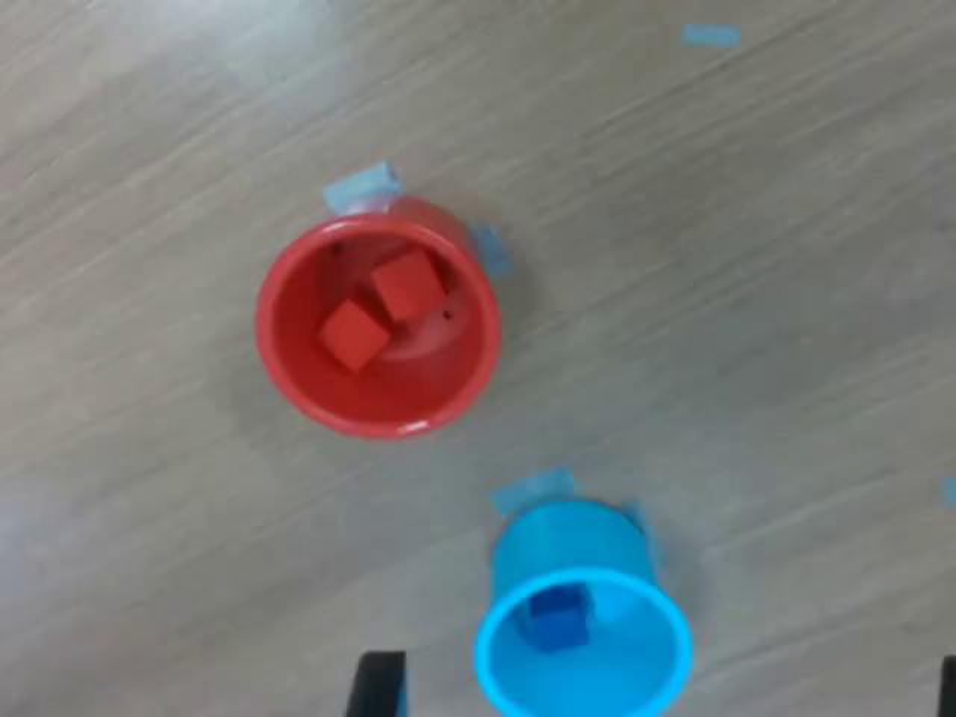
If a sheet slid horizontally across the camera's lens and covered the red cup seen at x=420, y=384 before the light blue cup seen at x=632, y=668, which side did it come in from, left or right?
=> left
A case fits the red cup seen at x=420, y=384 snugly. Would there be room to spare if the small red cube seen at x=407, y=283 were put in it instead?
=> yes
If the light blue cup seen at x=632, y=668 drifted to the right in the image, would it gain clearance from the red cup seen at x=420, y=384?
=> yes
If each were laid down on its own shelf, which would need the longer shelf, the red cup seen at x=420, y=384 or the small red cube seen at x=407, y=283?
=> the red cup
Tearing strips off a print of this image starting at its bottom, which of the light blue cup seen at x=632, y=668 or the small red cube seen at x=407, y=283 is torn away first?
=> the light blue cup
